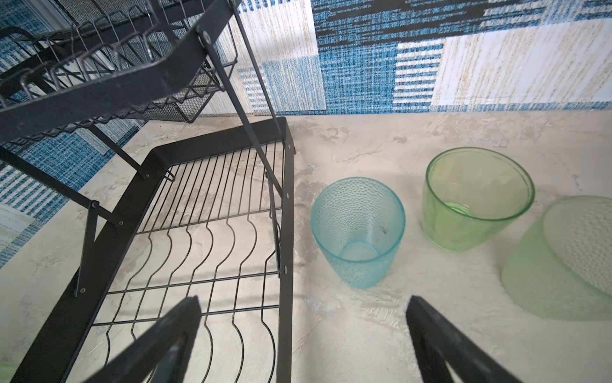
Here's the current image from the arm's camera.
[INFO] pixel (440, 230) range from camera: 22.6 centimeters
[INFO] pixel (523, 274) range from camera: 18.5 centimeters
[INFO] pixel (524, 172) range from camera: 19.6 centimeters
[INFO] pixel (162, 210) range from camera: 39.4 centimeters
